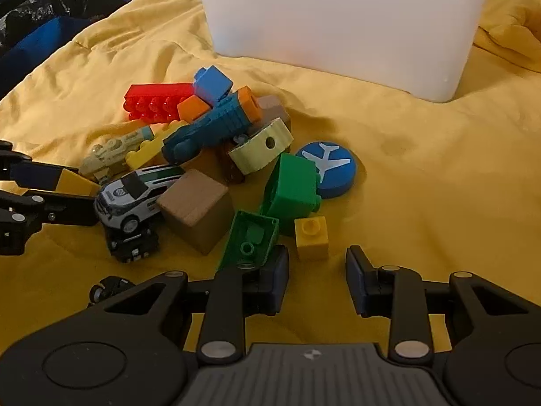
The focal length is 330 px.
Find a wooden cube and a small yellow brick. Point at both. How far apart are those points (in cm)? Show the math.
Wooden cube: pixel (197, 210), depth ≈ 15.5 cm
Small yellow brick: pixel (311, 237), depth ≈ 15.5 cm
Difference across the image ≈ 5.8 cm
Depth difference = 15.5 − 15.5 = 0.0 cm
Distance = √(difference across the image² + depth difference²) = √(5.8² + 0.0²) = 5.8 cm
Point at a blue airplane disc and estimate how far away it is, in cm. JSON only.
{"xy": [330, 168], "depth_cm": 19.7}
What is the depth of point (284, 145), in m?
0.177
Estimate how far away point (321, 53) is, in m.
0.264
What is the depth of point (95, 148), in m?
0.195
